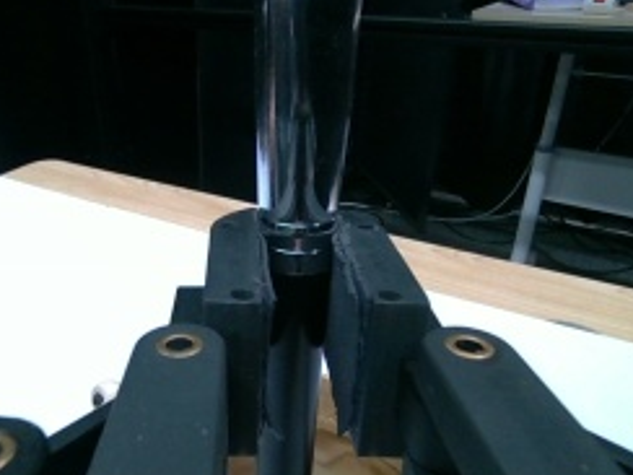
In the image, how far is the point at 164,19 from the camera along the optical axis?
48.65 inches

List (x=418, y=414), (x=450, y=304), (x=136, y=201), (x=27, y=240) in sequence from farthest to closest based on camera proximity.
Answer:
(x=136, y=201)
(x=27, y=240)
(x=450, y=304)
(x=418, y=414)

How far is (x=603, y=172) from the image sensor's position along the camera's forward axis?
1539 millimetres

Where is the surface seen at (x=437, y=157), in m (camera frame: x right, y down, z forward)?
(0.332, -0.226, 1.641)

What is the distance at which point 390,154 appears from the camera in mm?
1818

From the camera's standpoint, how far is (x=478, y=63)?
1644mm

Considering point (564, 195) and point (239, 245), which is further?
point (564, 195)

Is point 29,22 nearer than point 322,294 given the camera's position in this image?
No

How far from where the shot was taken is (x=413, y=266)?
1.342 feet

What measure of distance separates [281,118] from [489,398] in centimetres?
4.8

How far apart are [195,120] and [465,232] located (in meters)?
0.997

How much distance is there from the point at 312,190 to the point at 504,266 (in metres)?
0.354

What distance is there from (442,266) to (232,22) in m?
0.937

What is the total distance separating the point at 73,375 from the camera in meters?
0.275

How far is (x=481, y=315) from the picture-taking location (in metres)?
0.334

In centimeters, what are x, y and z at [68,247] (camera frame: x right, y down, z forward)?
(-18.1, 0.8, 39.3)

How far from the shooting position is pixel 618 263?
6.049 ft

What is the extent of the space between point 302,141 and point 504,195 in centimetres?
176.2

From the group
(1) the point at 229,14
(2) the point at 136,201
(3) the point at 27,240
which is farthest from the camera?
(1) the point at 229,14

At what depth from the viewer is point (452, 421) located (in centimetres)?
6.4

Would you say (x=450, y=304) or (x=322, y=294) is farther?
(x=450, y=304)

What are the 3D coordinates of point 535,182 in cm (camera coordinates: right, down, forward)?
(56.2, -14.2, 154.9)

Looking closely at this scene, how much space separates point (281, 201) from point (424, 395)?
1.51 inches
